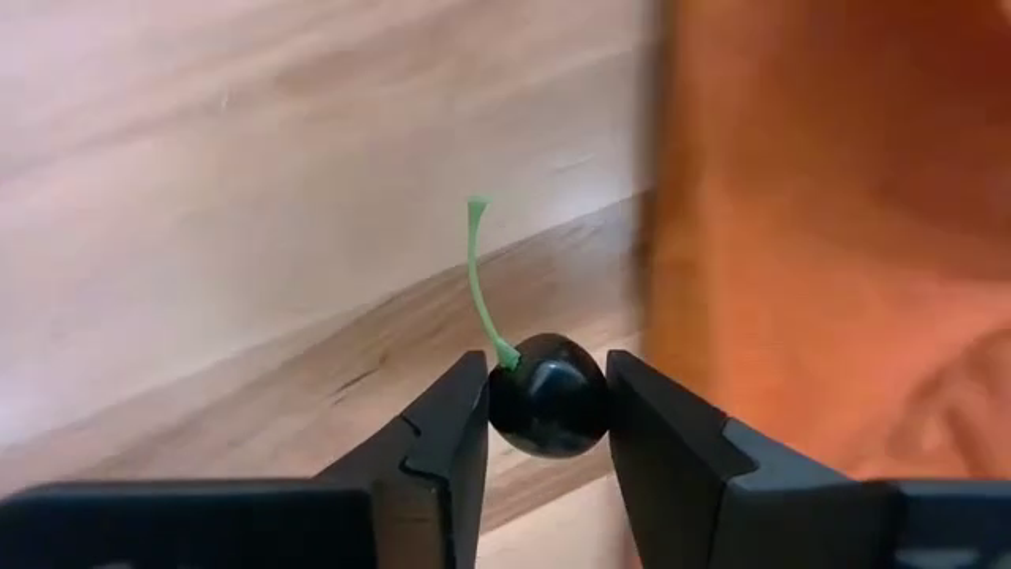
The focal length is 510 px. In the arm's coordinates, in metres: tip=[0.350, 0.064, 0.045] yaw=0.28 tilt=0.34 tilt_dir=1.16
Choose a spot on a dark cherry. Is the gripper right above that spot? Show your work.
Dark cherry: at (545, 395)
Where the gripper would land: (556, 378)
Offset right in the picture ≈ -0.005 m
Offset up in the picture ≈ -0.001 m
Picture right, in the arm's axes = (cos(yaw), sin(yaw)) = (cos(0.28), sin(0.28)) = (0.961, 0.276)
Picture up, in the arm's axes = (-sin(yaw), cos(yaw)) = (-0.276, 0.961)
Move = offset right × picture right + offset up × picture up = -0.005 × (0.961, 0.276) + (-0.001) × (-0.276, 0.961) = (-0.005, -0.002) m
Goal = tip + move = (0.350, 0.064) + (-0.005, -0.002) = (0.345, 0.062) m
Distance to move = √((-0.005)² + (-0.002)²) = 0.005 m
Lined up (within 0.02 m)? 0.005 < 0.02, so yes
